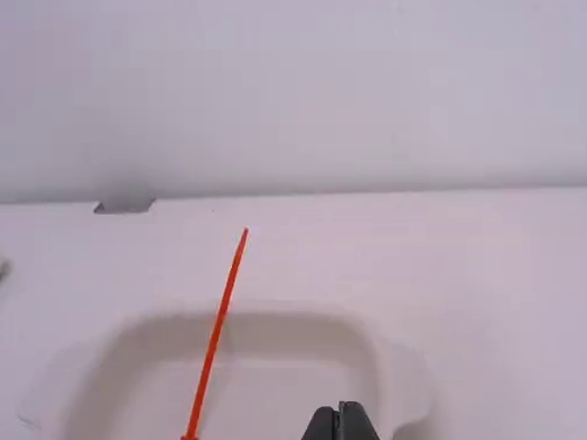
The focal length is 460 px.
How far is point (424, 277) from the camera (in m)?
0.424
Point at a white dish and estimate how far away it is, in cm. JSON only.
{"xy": [109, 405], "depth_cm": 29.5}
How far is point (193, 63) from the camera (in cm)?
49.6
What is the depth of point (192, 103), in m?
0.520
